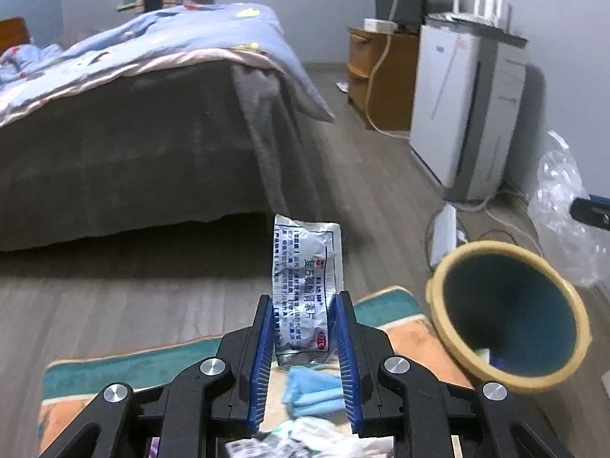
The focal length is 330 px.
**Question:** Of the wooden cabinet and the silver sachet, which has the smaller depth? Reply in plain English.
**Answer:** Of the wooden cabinet and the silver sachet, the lower depth value goes to the silver sachet.

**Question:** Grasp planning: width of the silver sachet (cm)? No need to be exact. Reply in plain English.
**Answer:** The estimated width of the silver sachet is 3 cm.

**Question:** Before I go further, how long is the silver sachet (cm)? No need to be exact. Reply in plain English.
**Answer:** The estimated length of the silver sachet is 6 cm.

